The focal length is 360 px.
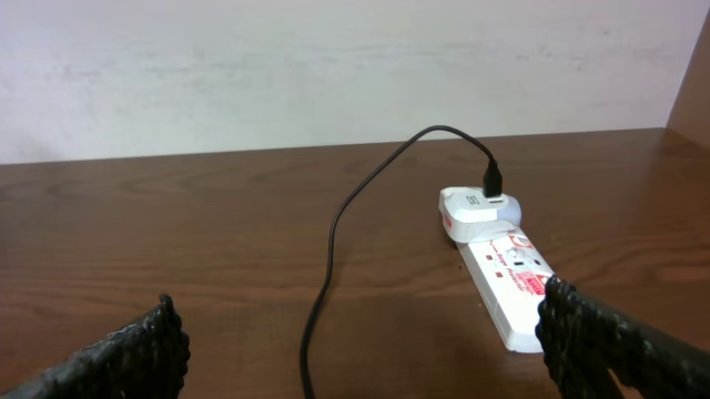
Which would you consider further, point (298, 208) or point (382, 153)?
point (382, 153)

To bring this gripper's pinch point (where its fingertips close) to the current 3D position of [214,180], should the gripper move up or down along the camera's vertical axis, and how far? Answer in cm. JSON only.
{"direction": "up", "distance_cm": 6.1}

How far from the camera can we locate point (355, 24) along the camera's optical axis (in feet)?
1.70

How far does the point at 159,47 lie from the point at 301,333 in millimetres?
467

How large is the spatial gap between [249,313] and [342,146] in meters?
0.36

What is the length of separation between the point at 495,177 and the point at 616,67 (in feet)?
1.34

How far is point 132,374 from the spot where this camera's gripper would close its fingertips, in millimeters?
50

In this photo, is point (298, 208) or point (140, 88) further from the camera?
point (140, 88)

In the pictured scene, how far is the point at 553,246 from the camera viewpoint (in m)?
0.37

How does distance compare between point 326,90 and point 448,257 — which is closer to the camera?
point 448,257

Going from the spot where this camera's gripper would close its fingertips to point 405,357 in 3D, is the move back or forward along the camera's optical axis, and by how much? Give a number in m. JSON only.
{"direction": "forward", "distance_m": 0.173}

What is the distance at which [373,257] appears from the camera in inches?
14.40

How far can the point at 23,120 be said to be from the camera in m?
0.57

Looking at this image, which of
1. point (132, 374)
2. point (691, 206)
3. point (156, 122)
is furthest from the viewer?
point (156, 122)

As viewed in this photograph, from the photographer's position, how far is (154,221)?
0.44 metres

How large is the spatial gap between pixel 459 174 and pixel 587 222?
6.57 inches

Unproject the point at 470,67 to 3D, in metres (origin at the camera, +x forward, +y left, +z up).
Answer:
(0.554, -0.184, 0.203)

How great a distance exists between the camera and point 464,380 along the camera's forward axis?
249 millimetres

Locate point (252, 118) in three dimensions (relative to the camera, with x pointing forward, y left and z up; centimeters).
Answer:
(58.0, 16.0, 12.9)

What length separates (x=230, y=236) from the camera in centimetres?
40.7

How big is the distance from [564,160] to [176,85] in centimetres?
59.5

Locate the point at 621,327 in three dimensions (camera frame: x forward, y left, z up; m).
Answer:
(0.068, -0.052, -0.025)

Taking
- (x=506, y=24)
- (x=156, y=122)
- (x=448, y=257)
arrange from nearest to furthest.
1. (x=448, y=257)
2. (x=506, y=24)
3. (x=156, y=122)

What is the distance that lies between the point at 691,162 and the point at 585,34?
23.7 centimetres

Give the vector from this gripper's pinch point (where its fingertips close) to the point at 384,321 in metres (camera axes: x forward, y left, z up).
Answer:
(0.202, -0.027, -0.068)

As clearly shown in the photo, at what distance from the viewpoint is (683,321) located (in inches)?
11.12

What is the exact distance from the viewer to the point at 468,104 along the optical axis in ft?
1.92
